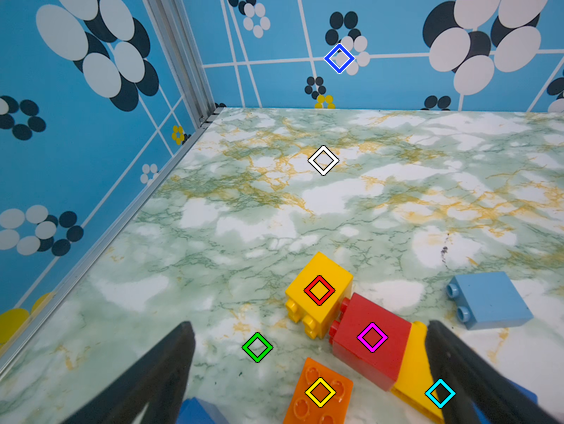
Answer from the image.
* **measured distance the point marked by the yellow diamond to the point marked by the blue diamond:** 42 centimeters
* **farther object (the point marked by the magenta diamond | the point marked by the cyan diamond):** The point marked by the magenta diamond
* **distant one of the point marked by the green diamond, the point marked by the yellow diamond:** The point marked by the green diamond
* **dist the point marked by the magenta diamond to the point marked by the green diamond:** 8 centimeters
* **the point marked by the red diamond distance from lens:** 16 centimeters
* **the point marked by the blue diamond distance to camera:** 38 centimeters
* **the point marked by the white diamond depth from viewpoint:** 31 centimeters
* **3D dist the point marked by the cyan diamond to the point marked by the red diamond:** 9 centimeters
